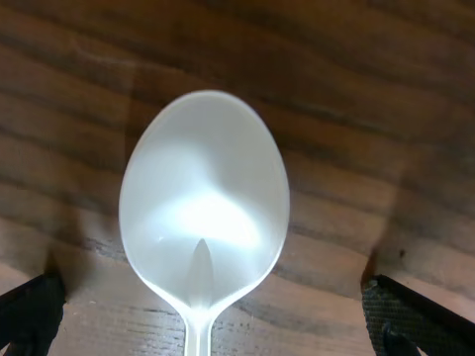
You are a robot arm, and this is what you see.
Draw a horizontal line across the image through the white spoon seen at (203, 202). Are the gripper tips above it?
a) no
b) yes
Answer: a)
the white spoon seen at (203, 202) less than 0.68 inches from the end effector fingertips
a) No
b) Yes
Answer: a)
